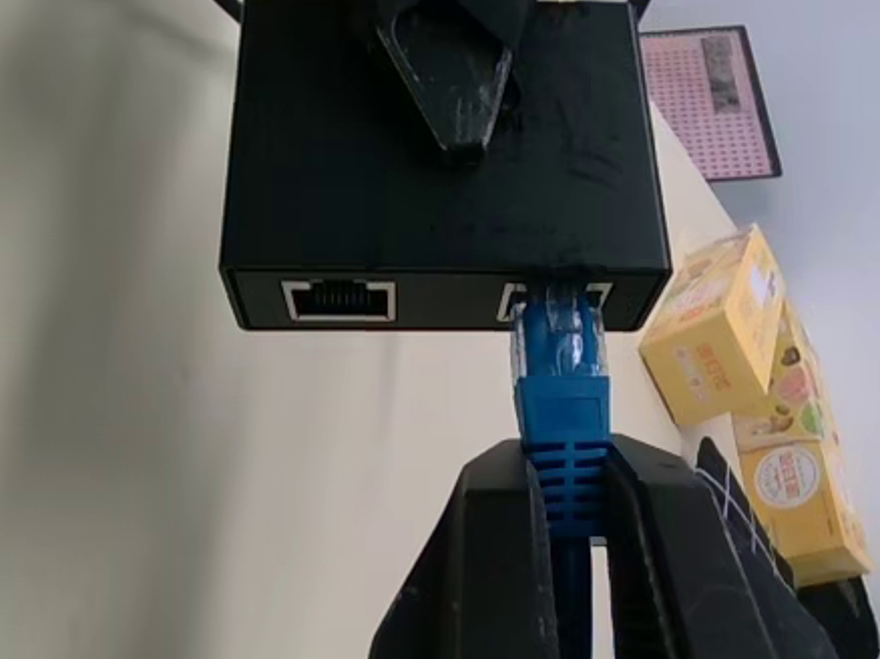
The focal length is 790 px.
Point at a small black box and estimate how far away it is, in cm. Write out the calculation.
Position in the image: (354, 232)
Edges: (232, 157), (654, 159)
Apparent size = √((654 - 232)² + (159 - 157)²) = 422 px
Actual size ≈ 5.7 cm
Depth = focal length · actual size / apparent size = 790 · 5.7 / 422 = 10.7 cm
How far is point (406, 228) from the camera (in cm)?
10.3
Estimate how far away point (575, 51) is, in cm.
11.3
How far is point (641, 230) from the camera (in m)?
0.105
